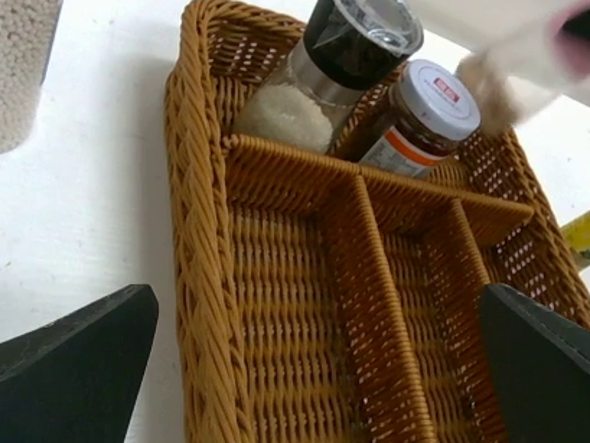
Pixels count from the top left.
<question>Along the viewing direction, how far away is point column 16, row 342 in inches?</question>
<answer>4.1 in</answer>
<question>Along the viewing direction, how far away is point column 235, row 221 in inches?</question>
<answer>13.6 in</answer>
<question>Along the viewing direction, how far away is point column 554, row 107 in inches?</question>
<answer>28.6 in</answer>
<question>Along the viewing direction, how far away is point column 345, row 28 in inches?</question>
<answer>11.2 in</answer>
